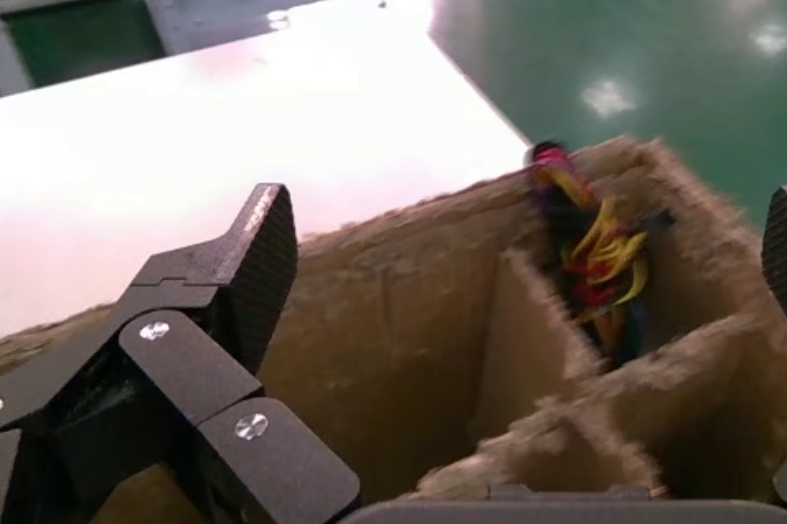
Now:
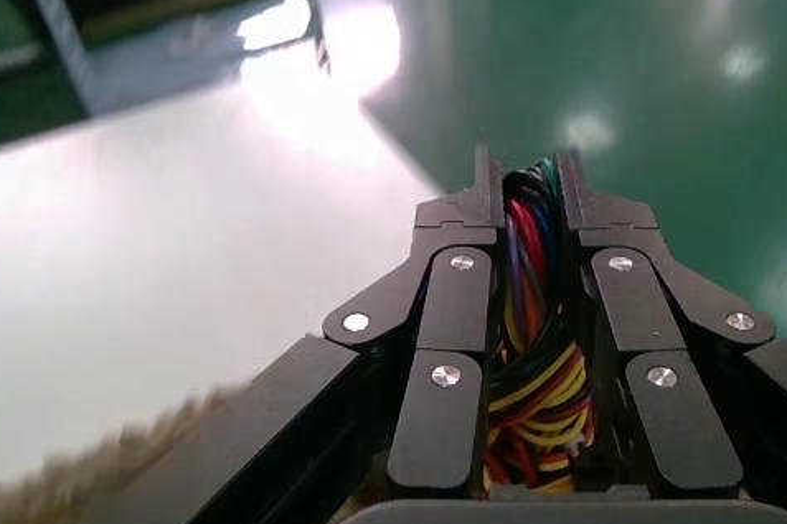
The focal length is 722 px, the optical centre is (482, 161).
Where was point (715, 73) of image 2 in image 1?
[745, 43]
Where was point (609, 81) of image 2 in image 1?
[644, 44]
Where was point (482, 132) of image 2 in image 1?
[521, 85]
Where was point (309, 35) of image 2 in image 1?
out of view
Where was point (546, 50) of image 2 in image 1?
[585, 11]
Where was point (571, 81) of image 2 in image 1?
[608, 42]
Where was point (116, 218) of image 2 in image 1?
[236, 126]
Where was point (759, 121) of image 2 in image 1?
[785, 91]
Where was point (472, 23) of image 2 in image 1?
out of view
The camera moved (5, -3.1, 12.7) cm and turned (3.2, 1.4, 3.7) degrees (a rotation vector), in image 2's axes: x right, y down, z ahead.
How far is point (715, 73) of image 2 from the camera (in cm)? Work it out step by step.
In image 1: (745, 43)
Lens distortion: small
Corrected for the turn = (745, 43) rotated by (-3.2, -1.4, -3.7) degrees = (716, 69)
Parallax in y = 69 - 73 = -4 px, too small to triangulate
Estimated depth ≈ 222.6 cm
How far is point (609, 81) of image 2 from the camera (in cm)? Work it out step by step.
In image 1: (644, 44)
Lens distortion: small
Corrected for the turn = (644, 44) rotated by (-3.2, -1.4, -3.7) degrees = (618, 76)
Parallax in x = 618 - 609 = 9 px, too small to triangulate
Estimated depth ≈ 220.3 cm
